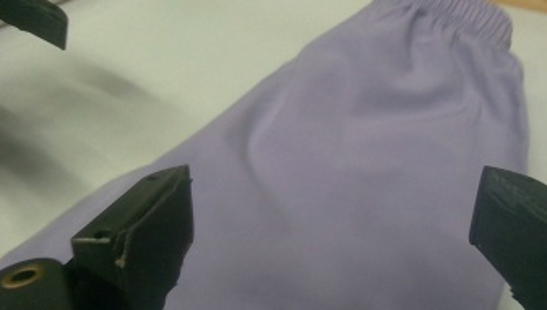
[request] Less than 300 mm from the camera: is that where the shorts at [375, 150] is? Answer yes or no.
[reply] Yes.
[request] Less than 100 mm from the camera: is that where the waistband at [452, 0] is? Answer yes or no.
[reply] No.
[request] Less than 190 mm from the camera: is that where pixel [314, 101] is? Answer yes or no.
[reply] No.
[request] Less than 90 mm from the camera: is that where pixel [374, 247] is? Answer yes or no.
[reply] No.
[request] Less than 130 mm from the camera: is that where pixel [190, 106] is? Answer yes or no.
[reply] No.
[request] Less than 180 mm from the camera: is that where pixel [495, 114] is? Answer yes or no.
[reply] No.
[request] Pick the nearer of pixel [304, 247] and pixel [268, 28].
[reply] pixel [304, 247]
